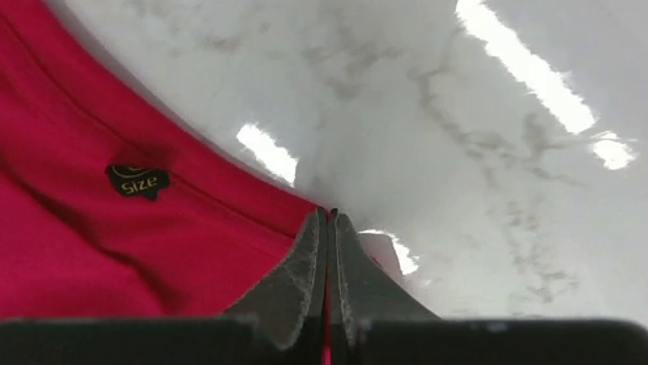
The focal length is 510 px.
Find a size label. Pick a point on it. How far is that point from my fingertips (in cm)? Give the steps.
Where the fingertips would meet: pixel (328, 225), depth: about 14.9 cm
Size label: pixel (137, 181), depth: about 14.8 cm
Ahead = object depth - fingertip depth = 14.8 - 14.9 = -0.1 cm
Right of the fingertips: about -5.5 cm
Down from the fingertips: about -1.3 cm
Straight-line distance = sqrt(ahead^2 + right^2 + down^2) = sqrt((-0.1)^2 + (-5.5)^2 + (-1.3)^2) = 5.7 cm
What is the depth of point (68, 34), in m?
0.138
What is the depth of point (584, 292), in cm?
15.3
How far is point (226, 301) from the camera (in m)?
0.164
